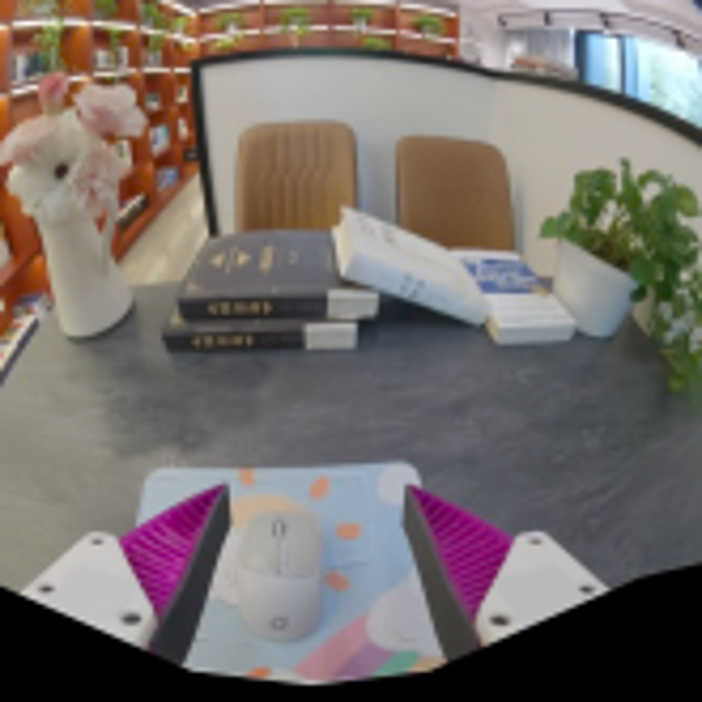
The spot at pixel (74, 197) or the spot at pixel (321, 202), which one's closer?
The spot at pixel (74, 197)

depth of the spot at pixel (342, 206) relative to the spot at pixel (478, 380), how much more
Approximately 79.6 cm

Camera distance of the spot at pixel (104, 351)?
Approximately 41.9 cm

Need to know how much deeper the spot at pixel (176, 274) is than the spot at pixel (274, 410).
Approximately 183.8 cm

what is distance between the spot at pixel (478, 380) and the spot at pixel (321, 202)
Approximately 98.9 cm

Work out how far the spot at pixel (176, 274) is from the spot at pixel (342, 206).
Approximately 149.0 cm

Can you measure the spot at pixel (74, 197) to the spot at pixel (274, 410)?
Approximately 32.3 cm

